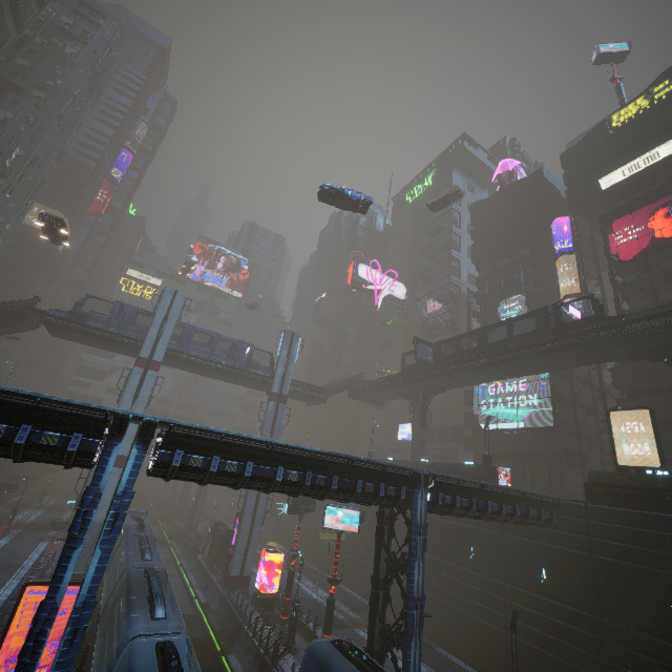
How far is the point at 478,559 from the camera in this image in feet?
87.6

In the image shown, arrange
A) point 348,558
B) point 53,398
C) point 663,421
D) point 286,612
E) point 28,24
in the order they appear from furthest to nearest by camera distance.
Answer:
point 28,24 > point 348,558 > point 663,421 > point 286,612 > point 53,398

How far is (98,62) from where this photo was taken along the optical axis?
204 feet

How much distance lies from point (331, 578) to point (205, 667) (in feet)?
31.3

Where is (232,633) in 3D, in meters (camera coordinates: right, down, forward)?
(-7.77, 22.36, 25.23)

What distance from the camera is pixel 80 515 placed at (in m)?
10.4

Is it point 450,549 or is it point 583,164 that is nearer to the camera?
point 450,549

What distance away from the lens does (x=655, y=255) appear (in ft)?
108

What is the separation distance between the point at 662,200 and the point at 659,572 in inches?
1253

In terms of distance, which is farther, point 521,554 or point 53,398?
point 521,554

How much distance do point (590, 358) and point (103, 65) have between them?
98.1 meters

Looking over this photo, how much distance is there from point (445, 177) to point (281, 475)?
78.1m

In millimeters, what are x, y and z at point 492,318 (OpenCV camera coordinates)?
(22250, -2456, 47625)

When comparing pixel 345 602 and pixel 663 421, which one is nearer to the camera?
pixel 663 421

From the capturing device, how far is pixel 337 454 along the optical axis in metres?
14.7

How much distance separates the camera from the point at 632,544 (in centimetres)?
1942

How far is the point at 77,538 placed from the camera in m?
10.2

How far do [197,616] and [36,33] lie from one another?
88.3m

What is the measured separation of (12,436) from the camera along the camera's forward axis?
33.1ft

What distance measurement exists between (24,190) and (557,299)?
3325 inches

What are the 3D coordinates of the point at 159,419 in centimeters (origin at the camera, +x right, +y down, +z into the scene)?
(-610, 288, 1159)

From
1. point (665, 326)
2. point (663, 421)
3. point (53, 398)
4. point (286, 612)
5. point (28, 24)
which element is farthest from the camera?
point (28, 24)

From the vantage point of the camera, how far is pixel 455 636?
26.3m
